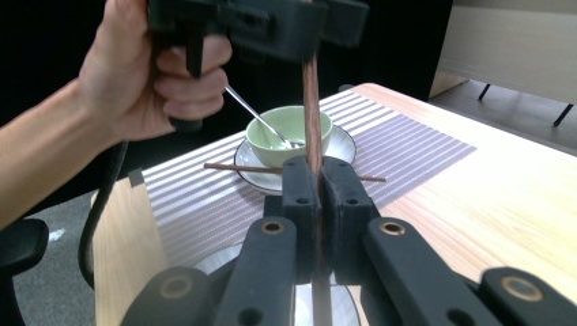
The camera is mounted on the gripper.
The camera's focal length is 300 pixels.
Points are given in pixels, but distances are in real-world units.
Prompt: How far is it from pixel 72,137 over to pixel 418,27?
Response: 4.8 ft

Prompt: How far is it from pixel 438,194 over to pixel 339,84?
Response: 5.1 ft

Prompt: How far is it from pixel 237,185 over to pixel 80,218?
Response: 4.3 ft

